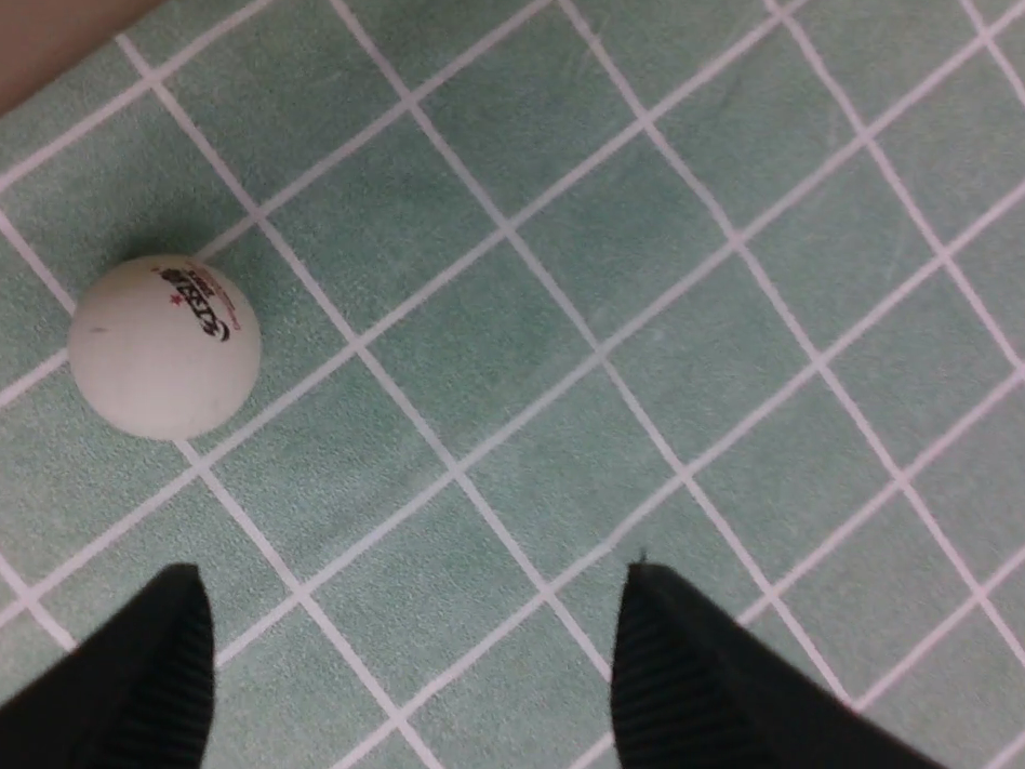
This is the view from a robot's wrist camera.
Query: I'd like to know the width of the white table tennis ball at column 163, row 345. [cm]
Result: 4 cm
